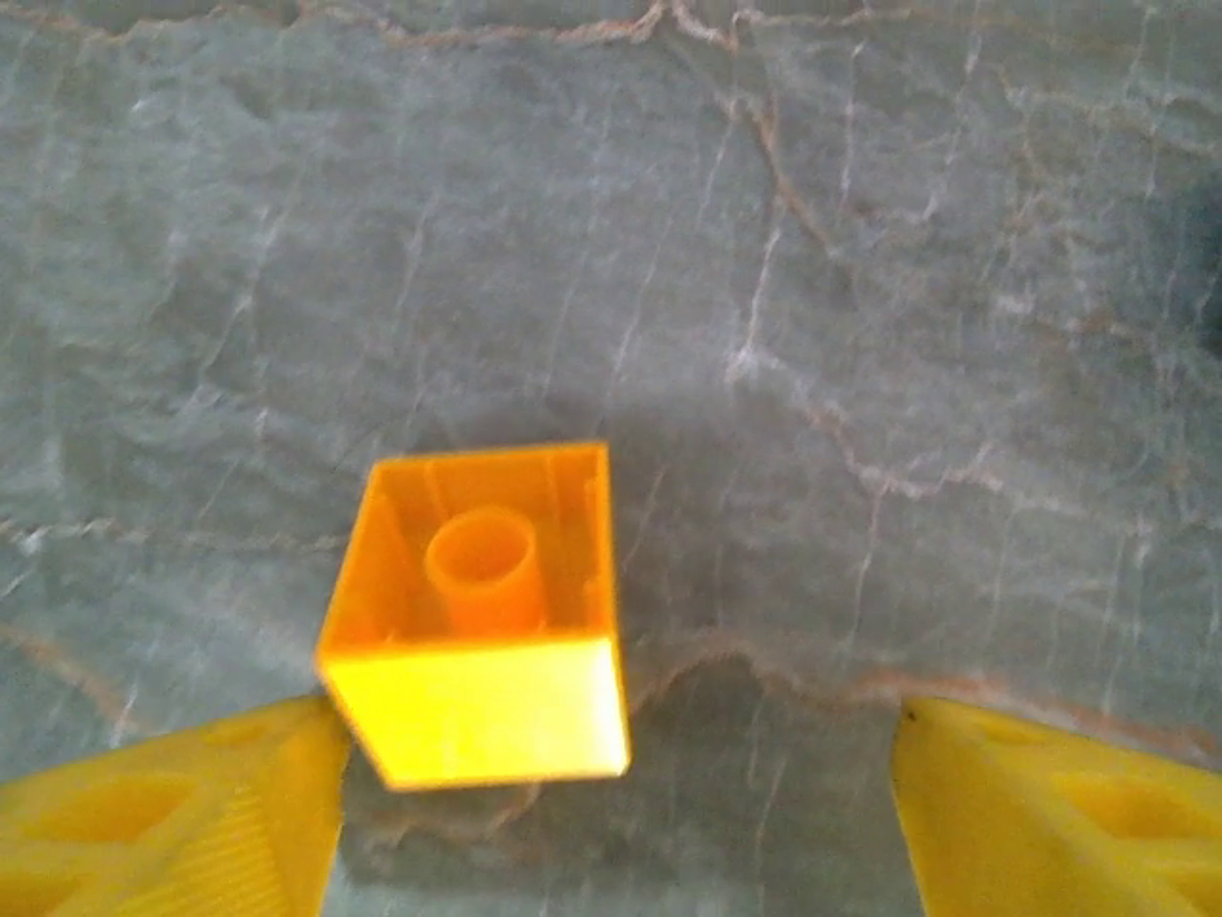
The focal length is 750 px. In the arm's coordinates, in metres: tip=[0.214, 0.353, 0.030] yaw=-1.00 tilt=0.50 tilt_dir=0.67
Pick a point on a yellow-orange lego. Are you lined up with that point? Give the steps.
Yellow-orange lego: pixel (480, 612)
Spot straight below the gripper: (621, 733)
Error right in the picture ≈ -0.016 m
Error up in the picture ≈ 0.016 m
Picture right, in the arm's axes = (cos(yaw), sin(yaw)) = (cos(-1.00), sin(-1.00)) = (0.540, -0.841)
Picture up, in the arm's axes = (-sin(yaw), cos(yaw)) = (0.841, 0.540)
Move = error right × picture right + error up × picture up = -0.016 × (0.540, -0.841) + 0.016 × (0.841, 0.540) = (0.005, 0.022) m
New position = tip + move = (0.214, 0.353) + (0.005, 0.022) = (0.219, 0.375) m
Distance to move = √(0.005² + 0.022²) = 0.023 m
Lined up (within 0.02 m)? 0.023 ≥ 0.02, so no
